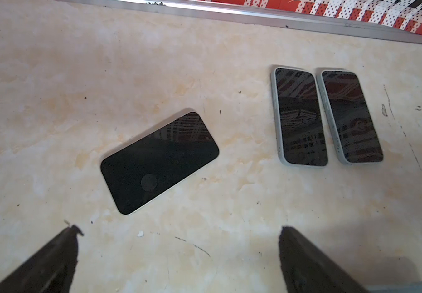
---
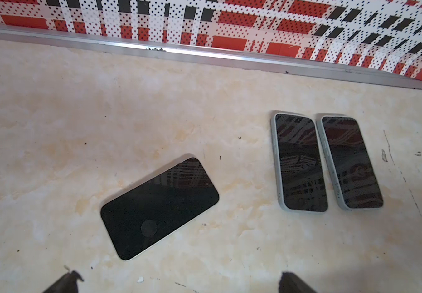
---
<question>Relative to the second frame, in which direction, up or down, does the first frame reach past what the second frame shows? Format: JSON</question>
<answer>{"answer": "down"}</answer>
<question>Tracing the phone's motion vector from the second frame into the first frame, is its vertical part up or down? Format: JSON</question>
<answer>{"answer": "up"}</answer>
